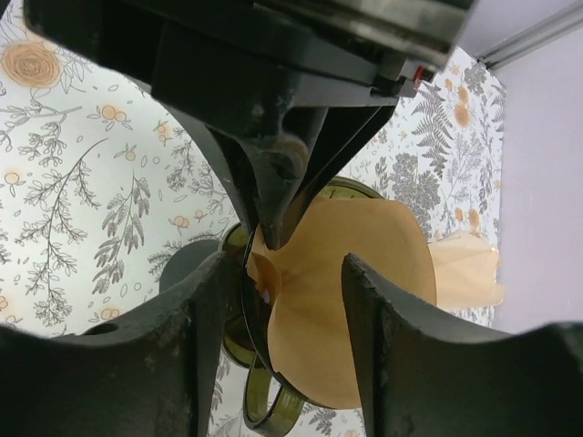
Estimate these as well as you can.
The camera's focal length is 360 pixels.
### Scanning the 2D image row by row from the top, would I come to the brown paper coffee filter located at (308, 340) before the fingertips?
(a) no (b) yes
(a) no

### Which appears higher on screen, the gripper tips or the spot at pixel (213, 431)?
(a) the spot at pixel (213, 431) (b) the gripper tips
(b) the gripper tips

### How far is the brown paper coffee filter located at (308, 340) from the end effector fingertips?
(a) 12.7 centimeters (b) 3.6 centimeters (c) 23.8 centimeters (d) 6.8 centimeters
(b) 3.6 centimeters

